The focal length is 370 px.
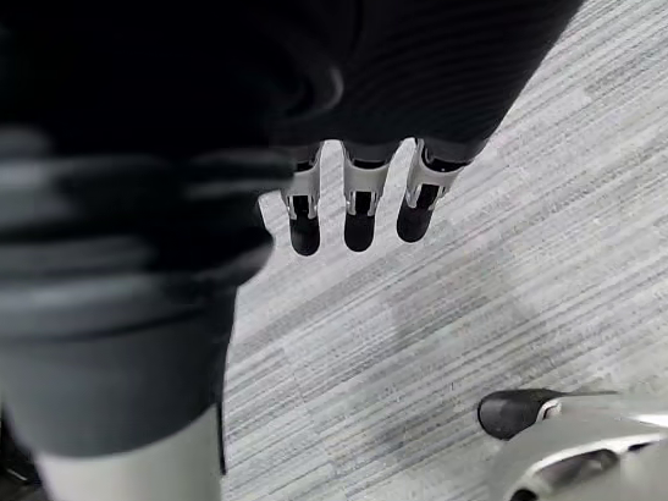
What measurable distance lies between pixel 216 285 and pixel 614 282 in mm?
575

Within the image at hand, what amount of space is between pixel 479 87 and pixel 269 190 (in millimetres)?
44

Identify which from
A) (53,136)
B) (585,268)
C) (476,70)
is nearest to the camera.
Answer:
(53,136)

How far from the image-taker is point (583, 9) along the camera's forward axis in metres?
0.568

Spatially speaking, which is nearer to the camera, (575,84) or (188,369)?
(188,369)

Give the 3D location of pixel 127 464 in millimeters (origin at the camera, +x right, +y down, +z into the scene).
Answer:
(-32, 33, 56)

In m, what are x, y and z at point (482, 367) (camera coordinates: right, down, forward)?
(0.209, 0.164, 0.512)

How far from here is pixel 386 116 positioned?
0.264 feet

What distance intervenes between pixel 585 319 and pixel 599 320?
0.015 metres

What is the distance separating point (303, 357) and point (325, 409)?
0.288 feet

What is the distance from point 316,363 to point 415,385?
6.24 inches

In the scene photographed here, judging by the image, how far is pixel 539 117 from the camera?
55.4cm

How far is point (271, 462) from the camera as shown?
58.5 centimetres

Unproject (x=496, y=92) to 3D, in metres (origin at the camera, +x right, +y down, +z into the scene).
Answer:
(0.032, -0.031, 0.074)

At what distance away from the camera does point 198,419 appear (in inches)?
2.51

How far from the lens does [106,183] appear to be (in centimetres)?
4.8

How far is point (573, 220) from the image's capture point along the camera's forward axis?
51.1 centimetres

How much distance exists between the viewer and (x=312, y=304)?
613mm

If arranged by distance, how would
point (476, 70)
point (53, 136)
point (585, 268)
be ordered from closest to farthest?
1. point (53, 136)
2. point (476, 70)
3. point (585, 268)

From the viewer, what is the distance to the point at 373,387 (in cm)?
55.5

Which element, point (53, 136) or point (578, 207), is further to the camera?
point (578, 207)

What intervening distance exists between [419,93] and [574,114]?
60.0 centimetres

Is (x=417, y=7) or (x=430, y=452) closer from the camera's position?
(x=417, y=7)
